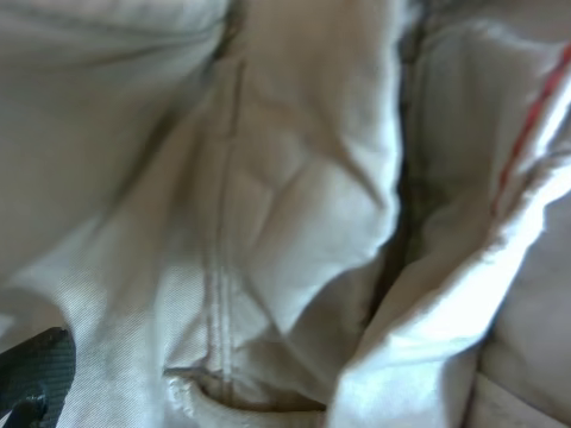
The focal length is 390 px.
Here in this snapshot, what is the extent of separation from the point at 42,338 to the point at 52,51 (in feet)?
0.277

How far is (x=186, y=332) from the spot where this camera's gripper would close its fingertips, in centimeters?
3.8

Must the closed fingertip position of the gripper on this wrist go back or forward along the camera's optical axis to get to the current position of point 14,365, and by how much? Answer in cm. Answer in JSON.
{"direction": "back", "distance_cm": 2.5}

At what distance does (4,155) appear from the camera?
114 mm

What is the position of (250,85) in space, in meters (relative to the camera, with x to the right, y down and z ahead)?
(-0.011, -0.040, 0.120)

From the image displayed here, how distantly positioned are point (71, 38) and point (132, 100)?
0.024m

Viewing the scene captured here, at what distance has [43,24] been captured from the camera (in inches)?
4.23

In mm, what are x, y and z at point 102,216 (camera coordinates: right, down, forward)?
(-59, 1, 120)

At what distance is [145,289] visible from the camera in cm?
12.1

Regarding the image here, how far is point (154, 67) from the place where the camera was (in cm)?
11.9

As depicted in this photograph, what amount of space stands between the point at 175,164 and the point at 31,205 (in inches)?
1.83

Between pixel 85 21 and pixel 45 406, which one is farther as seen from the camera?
pixel 85 21

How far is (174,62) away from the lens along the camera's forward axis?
12.0 cm

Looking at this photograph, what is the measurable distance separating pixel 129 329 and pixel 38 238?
0.040 m

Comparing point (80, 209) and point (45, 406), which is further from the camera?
point (80, 209)

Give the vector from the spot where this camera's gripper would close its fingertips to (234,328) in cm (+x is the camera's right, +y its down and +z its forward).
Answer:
(-0.9, 0.2, 2.6)

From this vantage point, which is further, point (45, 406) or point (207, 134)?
point (207, 134)

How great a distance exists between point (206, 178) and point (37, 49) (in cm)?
6.3

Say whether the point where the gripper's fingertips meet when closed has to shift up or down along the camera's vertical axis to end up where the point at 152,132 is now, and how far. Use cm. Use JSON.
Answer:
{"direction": "up", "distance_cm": 6.0}

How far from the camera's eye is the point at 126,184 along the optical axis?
12.2cm

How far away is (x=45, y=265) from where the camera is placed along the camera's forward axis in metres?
0.116

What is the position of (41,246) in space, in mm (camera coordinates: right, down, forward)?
(-77, 10, 116)

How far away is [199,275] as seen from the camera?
4.79 inches

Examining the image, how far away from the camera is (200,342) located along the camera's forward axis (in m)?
0.123
